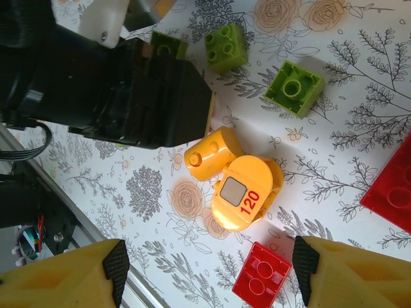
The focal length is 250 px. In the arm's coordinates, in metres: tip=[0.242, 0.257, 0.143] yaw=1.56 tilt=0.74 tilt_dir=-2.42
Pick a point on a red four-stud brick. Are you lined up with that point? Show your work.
Red four-stud brick: pixel (262, 279)
Where the gripper would land if lowered vertically: (292, 207)
Offset right in the image ≈ -0.019 m
Offset up in the image ≈ -0.054 m
Image right, in the arm's axes = (cos(yaw), sin(yaw)) = (cos(1.56), sin(1.56)) = (0.011, 1.000)
Image up, in the arm's axes = (-sin(yaw), cos(yaw)) = (-1.000, 0.011)
Move = offset right × image right + offset up × image up = -0.019 × (0.011, 1.000) + (-0.054) × (-1.000, 0.011) = (0.054, -0.020) m
Target = tip + move = (0.242, 0.257) + (0.054, -0.020) = (0.296, 0.237) m
Length of the move = √(0.054² + (-0.020)²) = 0.058 m
Lined up (within 0.02 m)? 0.058 ≥ 0.02, so no
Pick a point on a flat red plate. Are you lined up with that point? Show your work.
Flat red plate: pixel (393, 183)
Where the gripper would land if lowered vertically: (292, 207)
Offset right in the image ≈ 0.068 m
Offset up in the image ≈ 0.020 m
Image right, in the arm's axes = (cos(yaw), sin(yaw)) = (cos(1.56), sin(1.56)) = (0.011, 1.000)
Image up, in the arm's axes = (-sin(yaw), cos(yaw)) = (-1.000, 0.011)
Move = offset right × image right + offset up × image up = 0.068 × (0.011, 1.000) + 0.020 × (-1.000, 0.011) = (-0.019, 0.068) m
Target = tip + move = (0.242, 0.257) + (-0.019, 0.068) = (0.223, 0.325) m
Length of the move = √((-0.019)² + 0.068²) = 0.071 m
Lined up (within 0.02 m)? 0.071 ≥ 0.02, so no
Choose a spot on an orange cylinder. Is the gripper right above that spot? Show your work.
Orange cylinder: pixel (211, 150)
Where the gripper would land if lowered vertically: (292, 207)
Offset right in the image ≈ -0.056 m
Offset up in the image ≈ 0.047 m
Image right, in the arm's axes = (cos(yaw), sin(yaw)) = (cos(1.56), sin(1.56)) = (0.011, 1.000)
Image up, in the arm's axes = (-sin(yaw), cos(yaw)) = (-1.000, 0.011)
Move = offset right × image right + offset up × image up = -0.056 × (0.011, 1.000) + 0.047 × (-1.000, 0.011) = (-0.048, -0.055) m
Target = tip + move = (0.242, 0.257) + (-0.048, -0.055) = (0.194, 0.202) m
Length of the move = √((-0.048)² + (-0.055)²) = 0.073 m
Lined up (within 0.02 m)? 0.073 ≥ 0.02, so no
